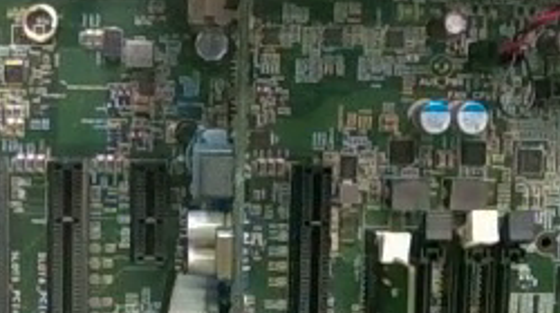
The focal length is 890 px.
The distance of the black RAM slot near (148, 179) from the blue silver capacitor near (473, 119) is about 83 millimeters.
